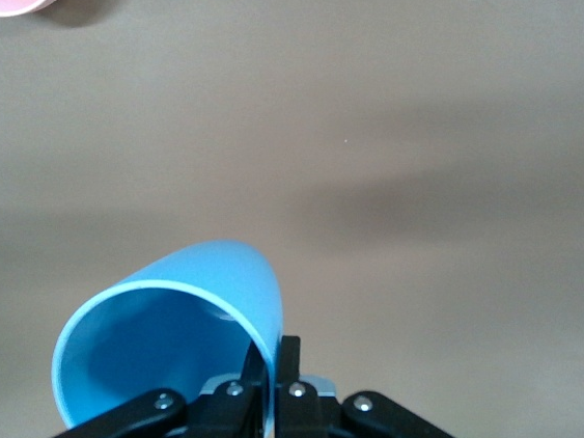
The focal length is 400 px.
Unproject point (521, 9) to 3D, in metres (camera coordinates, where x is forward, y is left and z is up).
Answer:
(0.360, -0.212, 0.194)

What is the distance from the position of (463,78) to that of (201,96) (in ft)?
0.845

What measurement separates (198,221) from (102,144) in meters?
0.127

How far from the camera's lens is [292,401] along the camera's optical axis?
0.113 metres

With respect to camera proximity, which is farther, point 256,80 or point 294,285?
point 294,285

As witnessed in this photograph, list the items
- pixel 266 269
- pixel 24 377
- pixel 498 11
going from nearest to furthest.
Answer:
pixel 266 269 → pixel 498 11 → pixel 24 377

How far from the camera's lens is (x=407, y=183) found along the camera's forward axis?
1.404 feet

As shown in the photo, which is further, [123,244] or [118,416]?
[123,244]

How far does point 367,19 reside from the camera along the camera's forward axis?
14.45 inches

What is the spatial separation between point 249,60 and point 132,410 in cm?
34.3

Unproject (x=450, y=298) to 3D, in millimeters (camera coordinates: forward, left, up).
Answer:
(483, -193, -97)

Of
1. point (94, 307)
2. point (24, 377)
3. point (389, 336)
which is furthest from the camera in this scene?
point (24, 377)

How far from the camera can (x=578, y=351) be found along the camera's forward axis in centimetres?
51.0

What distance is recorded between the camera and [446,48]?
0.374m

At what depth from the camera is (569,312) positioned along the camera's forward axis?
1.600 feet

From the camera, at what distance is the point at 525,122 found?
399mm

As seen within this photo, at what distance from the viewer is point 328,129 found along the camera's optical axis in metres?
0.408

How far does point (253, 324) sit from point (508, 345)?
1.612ft

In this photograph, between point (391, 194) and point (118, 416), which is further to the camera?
point (391, 194)

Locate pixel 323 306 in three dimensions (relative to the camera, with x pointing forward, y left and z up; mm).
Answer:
(492, -38, -107)

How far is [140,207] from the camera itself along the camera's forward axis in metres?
0.446

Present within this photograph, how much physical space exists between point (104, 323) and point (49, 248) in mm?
365

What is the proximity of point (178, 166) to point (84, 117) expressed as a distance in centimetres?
10.4
